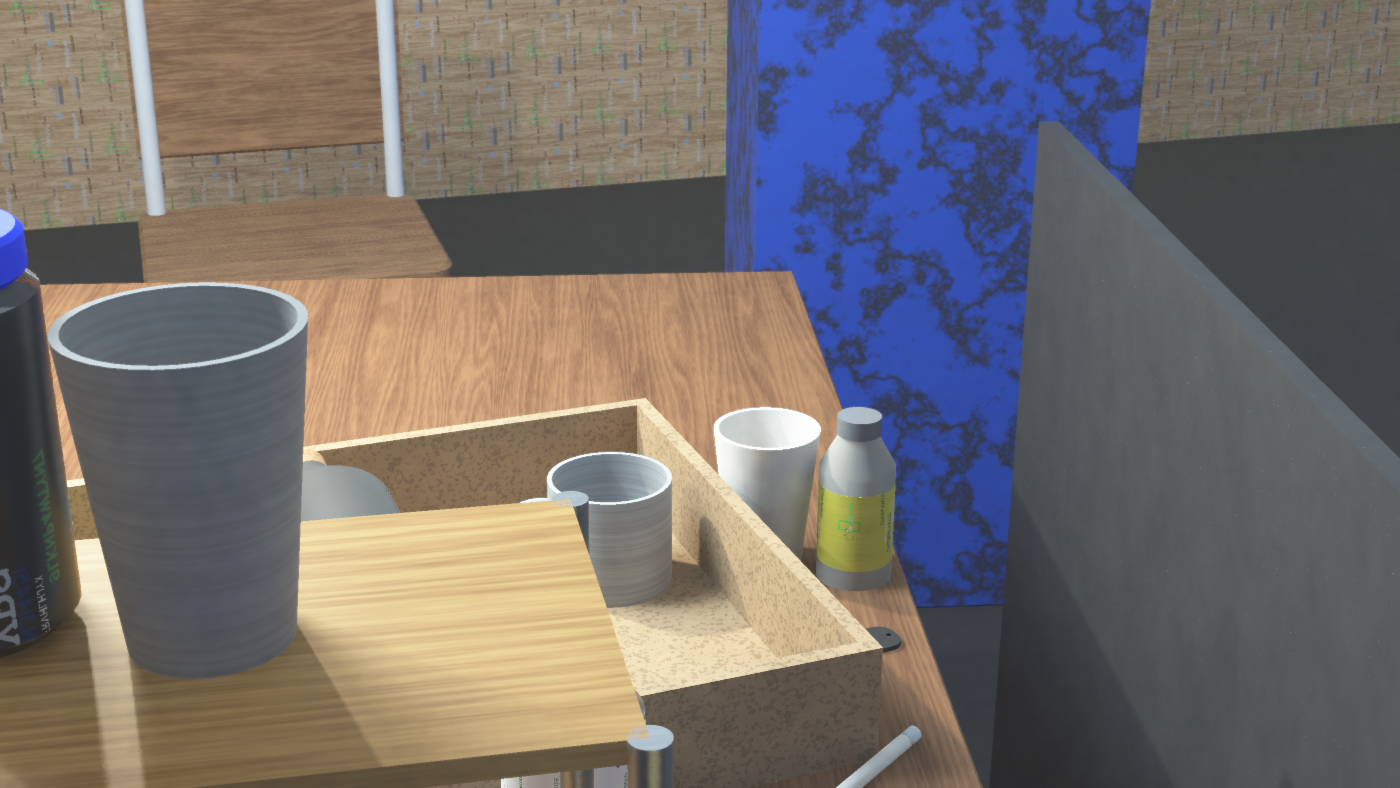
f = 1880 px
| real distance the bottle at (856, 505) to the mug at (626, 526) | 16 centimetres |
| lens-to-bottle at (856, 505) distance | 127 centimetres |
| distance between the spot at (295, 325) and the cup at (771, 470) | 74 centimetres |
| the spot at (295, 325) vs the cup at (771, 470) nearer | The spot at (295, 325) |
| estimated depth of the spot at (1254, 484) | 133 centimetres |
